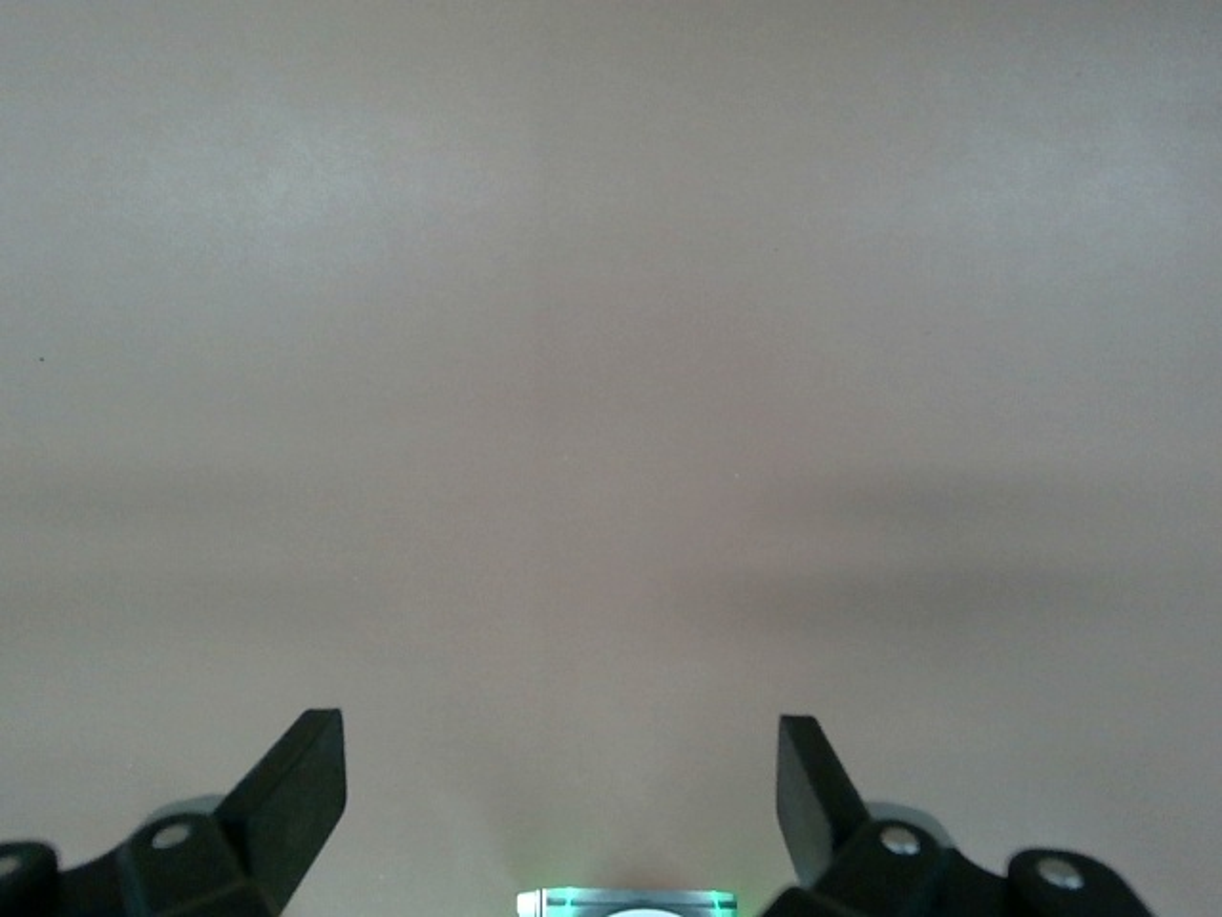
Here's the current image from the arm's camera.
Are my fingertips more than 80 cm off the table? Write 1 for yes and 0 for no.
0
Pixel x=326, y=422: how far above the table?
It's 0 cm up.
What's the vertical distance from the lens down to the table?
It's 56 cm up.
